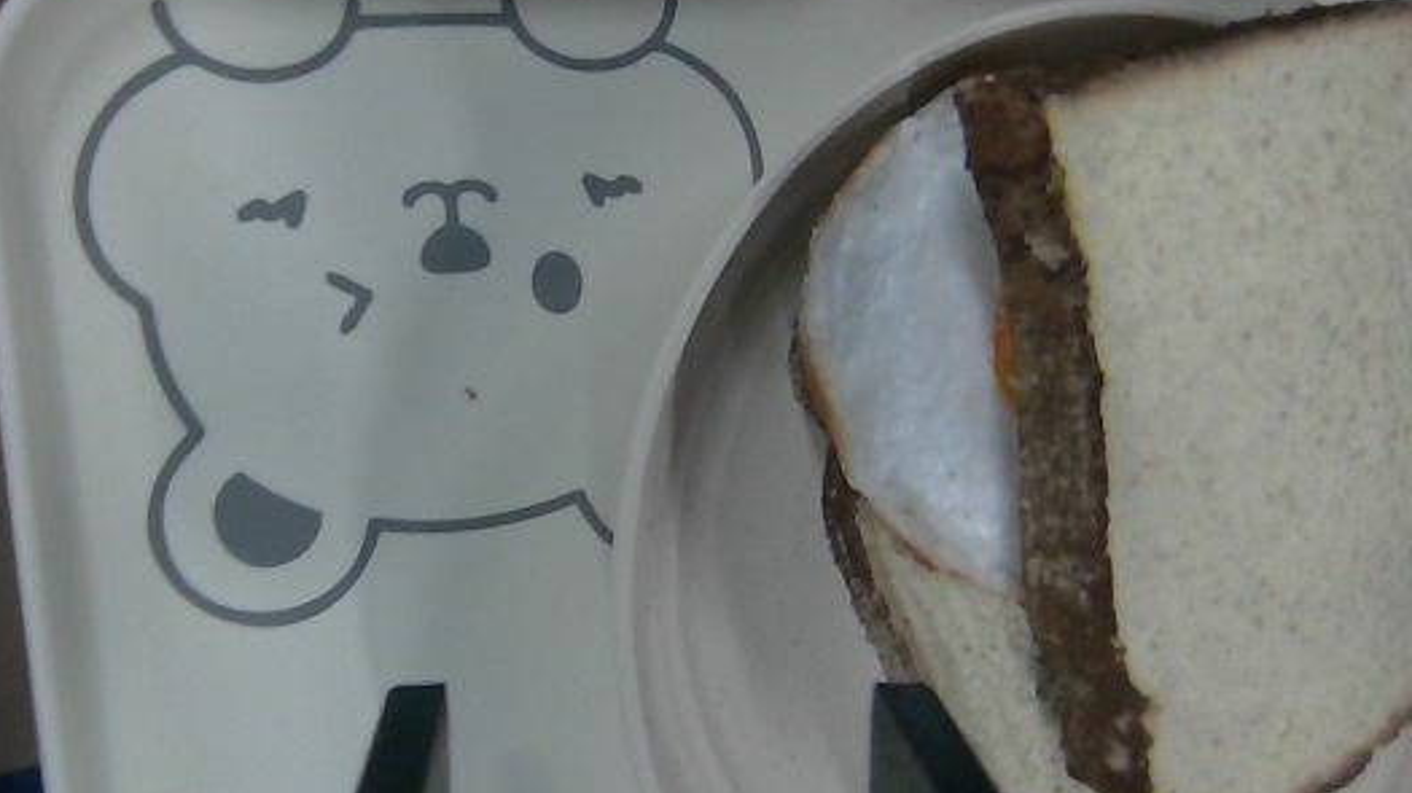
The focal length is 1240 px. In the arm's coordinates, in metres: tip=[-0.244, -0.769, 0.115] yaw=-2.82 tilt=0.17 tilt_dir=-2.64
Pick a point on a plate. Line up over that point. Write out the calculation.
Plate: at (751, 668)
Going straight down, the gripper lands at: (574, 613)
Offset right in the picture ≈ 0.031 m
Offset up in the picture ≈ -0.011 m
Picture right, in the arm's axes = (cos(yaw), sin(yaw)) = (cos(-2.82), sin(-2.82)) = (-0.949, -0.316)
Picture up, in the arm's axes = (-sin(yaw), cos(yaw)) = (0.316, -0.949)
Move = offset right × picture right + offset up × picture up = 0.031 × (-0.949, -0.316) + (-0.011) × (0.316, -0.949) = (-0.033, 0.001) m
Goal = tip + move = (-0.244, -0.769) + (-0.033, 0.001) = (-0.277, -0.768) m
Length of the move = √((-0.033)² + 0.001²) = 0.033 m
Lined up to begin with (within 0.02 m)? 0.033 ≥ 0.02, so no
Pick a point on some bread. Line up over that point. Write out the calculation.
Bread: at (1192, 208)
Going straight down, the gripper lands at: (574, 613)
Offset right in the picture ≈ 0.091 m
Offset up in the picture ≈ 0.070 m
Picture right, in the arm's axes = (cos(yaw), sin(yaw)) = (cos(-2.82), sin(-2.82)) = (-0.949, -0.316)
Picture up, in the arm's axes = (-sin(yaw), cos(yaw)) = (0.316, -0.949)
Move = offset right × picture right + offset up × picture up = 0.091 × (-0.949, -0.316) + 0.070 × (0.316, -0.949) = (-0.064, -0.095) m
Goal = tip + move = (-0.244, -0.769) + (-0.064, -0.095) = (-0.308, -0.864) m
Length of the move = √((-0.064)² + (-0.095)²) = 0.115 m
Lined up to begin with (within 0.02 m)? 0.115 ≥ 0.02, so no
